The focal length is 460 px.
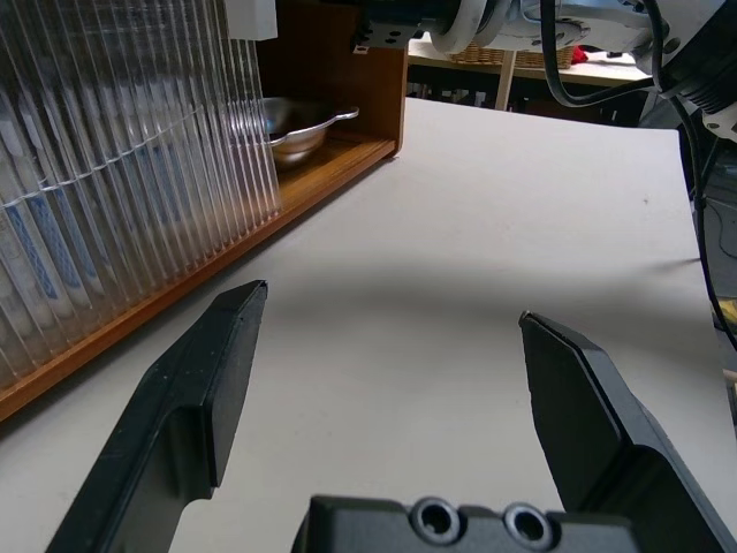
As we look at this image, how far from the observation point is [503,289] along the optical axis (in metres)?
0.30

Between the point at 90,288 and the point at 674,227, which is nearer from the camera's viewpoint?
the point at 90,288

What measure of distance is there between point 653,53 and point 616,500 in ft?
0.84

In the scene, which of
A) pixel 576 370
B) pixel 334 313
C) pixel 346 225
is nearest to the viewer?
pixel 576 370

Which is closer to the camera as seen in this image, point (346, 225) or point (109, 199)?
point (109, 199)

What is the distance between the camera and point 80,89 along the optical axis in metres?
0.19

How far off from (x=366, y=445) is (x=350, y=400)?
2.7 cm

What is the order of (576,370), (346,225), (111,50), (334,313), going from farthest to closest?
(346,225) → (334,313) → (111,50) → (576,370)

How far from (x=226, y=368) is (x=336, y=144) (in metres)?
0.42

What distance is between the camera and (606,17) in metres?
0.24

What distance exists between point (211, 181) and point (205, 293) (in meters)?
0.07

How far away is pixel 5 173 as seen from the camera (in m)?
0.18

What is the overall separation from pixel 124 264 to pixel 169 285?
34mm

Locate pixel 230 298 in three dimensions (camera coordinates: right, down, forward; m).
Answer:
(-0.028, 0.004, 0.092)

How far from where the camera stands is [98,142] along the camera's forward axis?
0.677 feet

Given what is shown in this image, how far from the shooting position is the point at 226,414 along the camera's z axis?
0.08m

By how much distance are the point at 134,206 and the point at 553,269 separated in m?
0.27

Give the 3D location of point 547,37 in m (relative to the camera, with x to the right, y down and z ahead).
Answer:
(0.091, -0.122, 0.227)

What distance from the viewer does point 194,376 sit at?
0.233ft

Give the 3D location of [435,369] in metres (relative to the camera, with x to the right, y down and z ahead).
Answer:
(0.036, 0.049, 0.243)

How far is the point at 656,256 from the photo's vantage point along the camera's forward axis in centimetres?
33.9

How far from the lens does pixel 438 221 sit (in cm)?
37.9

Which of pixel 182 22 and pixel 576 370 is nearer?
pixel 576 370
